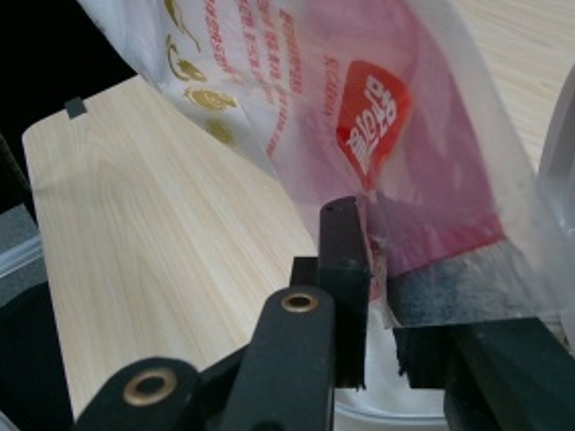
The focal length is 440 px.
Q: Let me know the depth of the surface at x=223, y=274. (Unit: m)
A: The surface at x=223, y=274 sits about 0.316 meters away.
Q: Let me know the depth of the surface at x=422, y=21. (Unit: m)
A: The surface at x=422, y=21 sits about 0.066 meters away.
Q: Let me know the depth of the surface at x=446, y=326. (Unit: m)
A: The surface at x=446, y=326 sits about 0.076 meters away.
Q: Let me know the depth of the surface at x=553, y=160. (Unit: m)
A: The surface at x=553, y=160 sits about 0.134 meters away.
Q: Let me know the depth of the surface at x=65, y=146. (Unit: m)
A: The surface at x=65, y=146 sits about 0.497 meters away.
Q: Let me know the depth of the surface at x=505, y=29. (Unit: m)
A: The surface at x=505, y=29 sits about 0.434 meters away.
